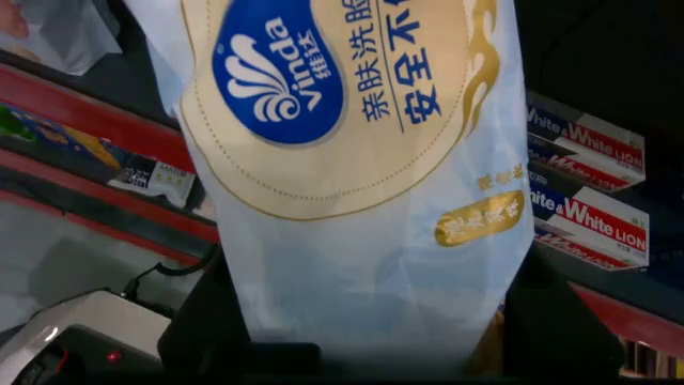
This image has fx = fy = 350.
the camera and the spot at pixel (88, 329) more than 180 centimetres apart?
No.

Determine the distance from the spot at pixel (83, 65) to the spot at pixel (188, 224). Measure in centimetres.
approx 43.0 centimetres

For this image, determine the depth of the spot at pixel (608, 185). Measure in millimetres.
The depth is 395 millimetres.

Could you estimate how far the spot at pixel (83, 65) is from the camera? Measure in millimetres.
318 millimetres from the camera.

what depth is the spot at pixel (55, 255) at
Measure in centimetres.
Close to 111.0 centimetres.

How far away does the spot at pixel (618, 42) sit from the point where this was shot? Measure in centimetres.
About 42.9 centimetres from the camera.

